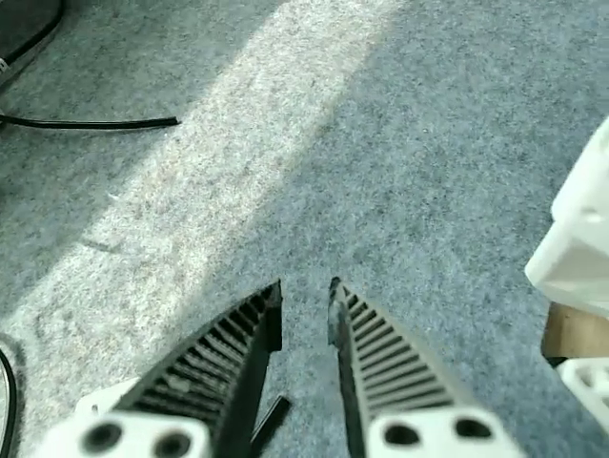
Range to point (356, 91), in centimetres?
26.9 centimetres.
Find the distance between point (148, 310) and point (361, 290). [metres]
0.104 metres.
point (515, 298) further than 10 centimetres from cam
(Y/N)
Y.
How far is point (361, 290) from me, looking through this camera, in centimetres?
20.0 centimetres.
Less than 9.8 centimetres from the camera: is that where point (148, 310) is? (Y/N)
N.
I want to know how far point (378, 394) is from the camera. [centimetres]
8.5 centimetres.
